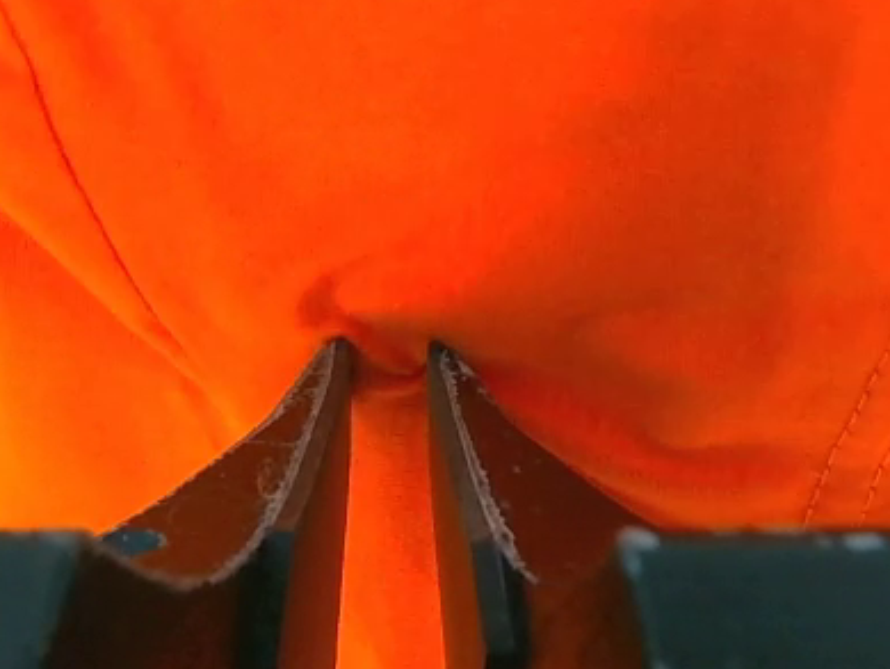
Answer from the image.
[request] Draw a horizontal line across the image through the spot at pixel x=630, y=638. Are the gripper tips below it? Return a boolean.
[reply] false
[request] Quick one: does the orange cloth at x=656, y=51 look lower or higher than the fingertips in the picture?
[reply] higher
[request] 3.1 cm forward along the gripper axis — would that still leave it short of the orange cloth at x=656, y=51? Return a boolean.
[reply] false
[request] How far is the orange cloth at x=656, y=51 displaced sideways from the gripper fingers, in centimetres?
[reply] right by 3.7 cm
